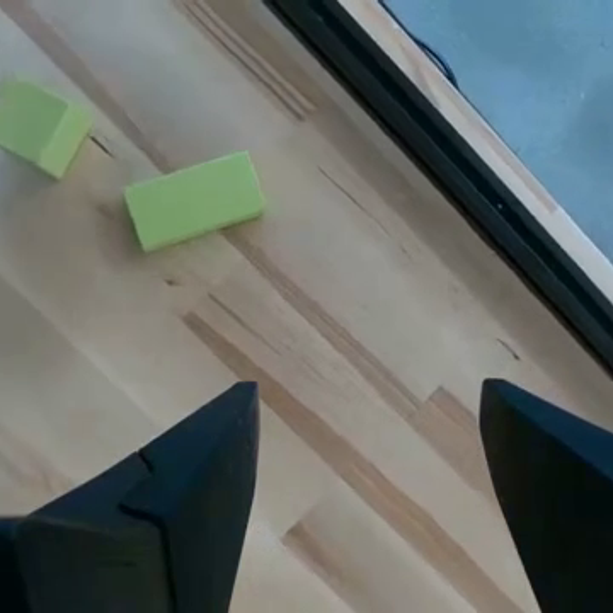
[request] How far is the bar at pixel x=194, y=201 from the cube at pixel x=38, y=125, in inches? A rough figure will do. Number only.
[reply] 3
